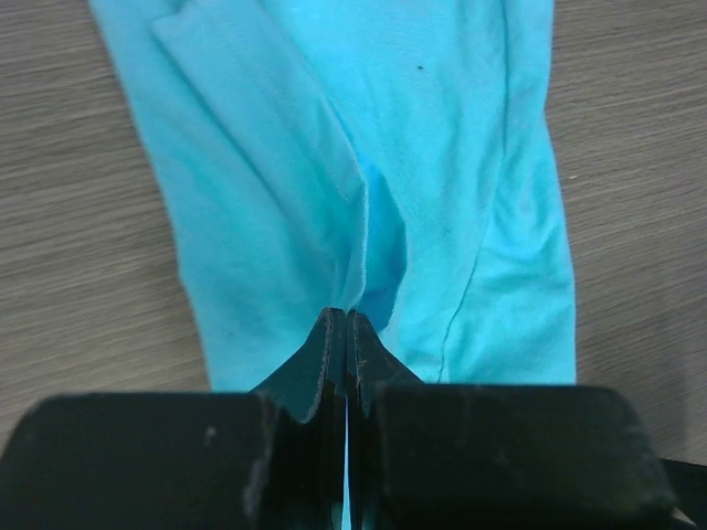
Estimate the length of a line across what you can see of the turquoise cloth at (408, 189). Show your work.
Actual size ≈ 17.6 cm
Opposite edges: (162, 195), (557, 186)
Apparent size = √((557 − 162)² + (195 − 186)²) = 395 px
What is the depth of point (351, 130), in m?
0.183
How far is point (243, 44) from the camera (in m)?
0.166
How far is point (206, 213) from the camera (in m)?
0.178
